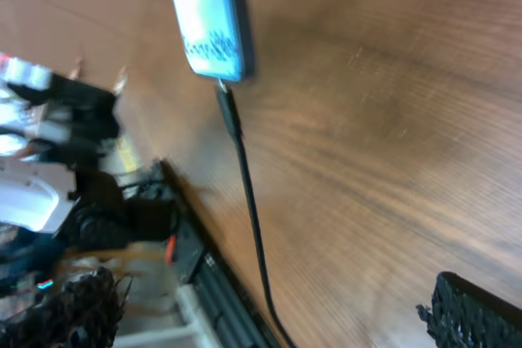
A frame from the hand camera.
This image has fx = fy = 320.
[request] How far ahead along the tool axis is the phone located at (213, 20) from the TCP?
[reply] 71mm from the fingertips.
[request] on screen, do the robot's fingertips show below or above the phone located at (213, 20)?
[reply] The robot's fingertips appear below the phone located at (213, 20) in the frame.
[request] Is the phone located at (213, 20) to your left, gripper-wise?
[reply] Yes.
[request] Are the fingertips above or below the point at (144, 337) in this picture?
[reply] In the picture, the fingertips are above the point at (144, 337).
